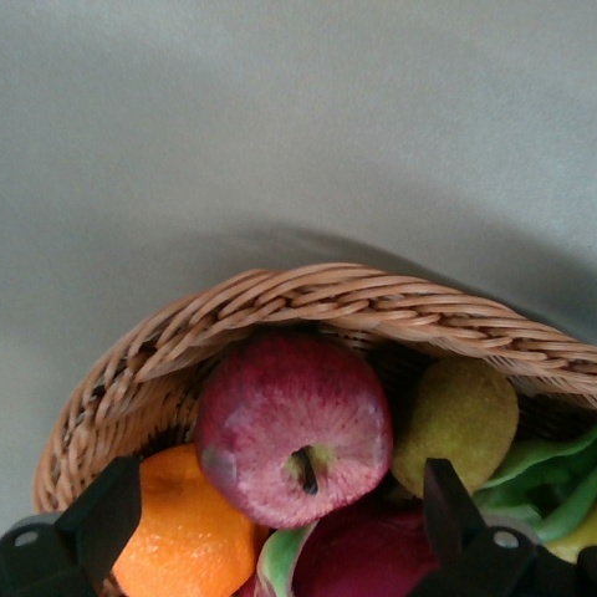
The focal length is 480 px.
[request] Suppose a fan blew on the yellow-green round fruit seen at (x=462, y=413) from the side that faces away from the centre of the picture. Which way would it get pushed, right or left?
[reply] left
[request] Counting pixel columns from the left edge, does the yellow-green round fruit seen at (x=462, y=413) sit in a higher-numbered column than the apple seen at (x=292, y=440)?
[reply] yes
